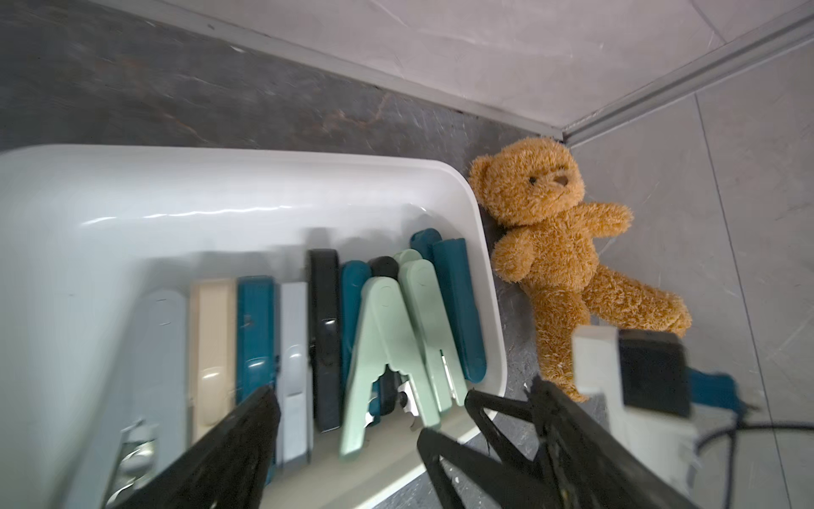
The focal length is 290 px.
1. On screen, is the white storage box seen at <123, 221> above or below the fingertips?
above
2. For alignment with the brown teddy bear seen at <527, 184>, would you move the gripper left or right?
right
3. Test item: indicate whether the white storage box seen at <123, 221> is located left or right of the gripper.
left
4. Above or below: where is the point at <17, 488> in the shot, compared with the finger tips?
below
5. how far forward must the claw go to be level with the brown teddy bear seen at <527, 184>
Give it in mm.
285 mm
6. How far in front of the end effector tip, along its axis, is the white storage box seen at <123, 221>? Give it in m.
0.130 m
